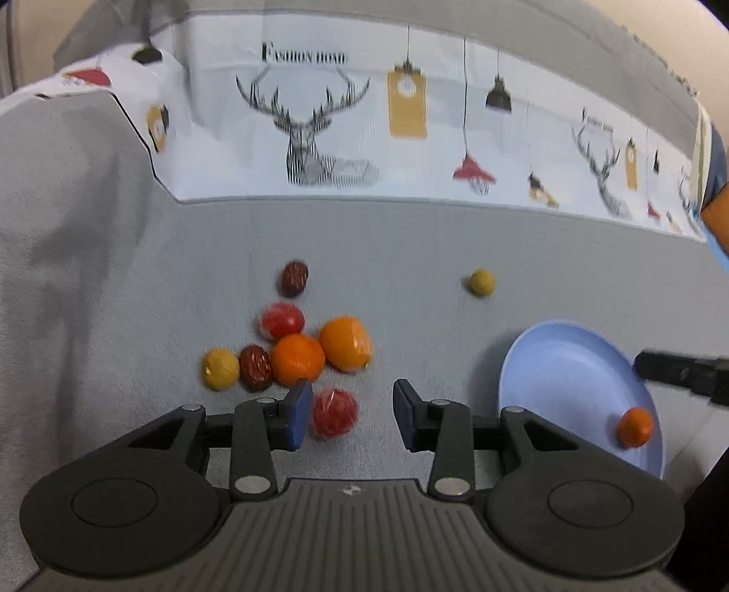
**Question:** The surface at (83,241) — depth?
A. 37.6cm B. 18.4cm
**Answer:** B.

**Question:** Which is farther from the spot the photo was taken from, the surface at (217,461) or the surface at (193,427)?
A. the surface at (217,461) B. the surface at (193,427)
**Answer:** A.

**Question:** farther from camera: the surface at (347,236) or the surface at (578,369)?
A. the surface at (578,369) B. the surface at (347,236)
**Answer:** B.

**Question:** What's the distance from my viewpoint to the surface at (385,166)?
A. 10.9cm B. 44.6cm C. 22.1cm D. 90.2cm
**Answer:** B.

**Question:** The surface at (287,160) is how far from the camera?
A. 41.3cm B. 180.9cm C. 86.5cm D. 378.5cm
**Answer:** A.

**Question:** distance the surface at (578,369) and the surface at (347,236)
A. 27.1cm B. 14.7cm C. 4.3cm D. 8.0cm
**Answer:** A.

